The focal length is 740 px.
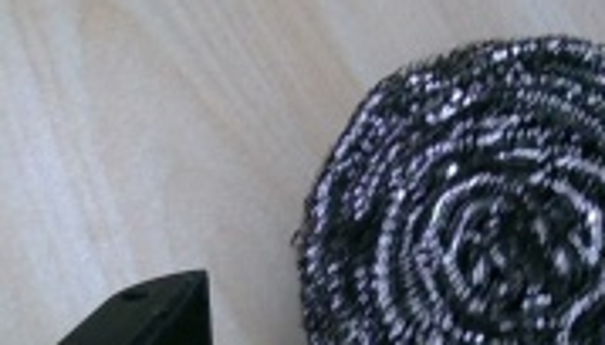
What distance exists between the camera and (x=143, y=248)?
137 millimetres

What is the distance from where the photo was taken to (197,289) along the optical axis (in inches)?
3.56

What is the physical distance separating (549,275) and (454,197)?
1.5 cm

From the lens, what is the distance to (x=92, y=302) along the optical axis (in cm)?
13.6

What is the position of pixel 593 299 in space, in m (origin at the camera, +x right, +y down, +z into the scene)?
(0.035, 0.015, 0.084)

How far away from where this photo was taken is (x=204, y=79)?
0.143 meters

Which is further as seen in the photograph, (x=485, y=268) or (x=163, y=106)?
(x=163, y=106)

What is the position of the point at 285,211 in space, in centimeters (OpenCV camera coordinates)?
(-0.3, 0.7, 13.4)

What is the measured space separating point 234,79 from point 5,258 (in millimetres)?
53

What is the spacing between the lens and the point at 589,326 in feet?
0.275

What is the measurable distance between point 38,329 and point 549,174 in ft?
0.312

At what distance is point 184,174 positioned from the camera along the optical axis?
13.9 centimetres

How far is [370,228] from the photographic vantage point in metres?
0.095

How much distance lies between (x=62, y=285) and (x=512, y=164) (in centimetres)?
8.6

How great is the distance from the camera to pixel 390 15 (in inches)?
5.47

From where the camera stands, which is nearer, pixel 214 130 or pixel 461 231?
pixel 461 231

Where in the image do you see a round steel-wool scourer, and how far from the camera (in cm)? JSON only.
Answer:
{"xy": [515, 248], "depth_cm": 8.8}
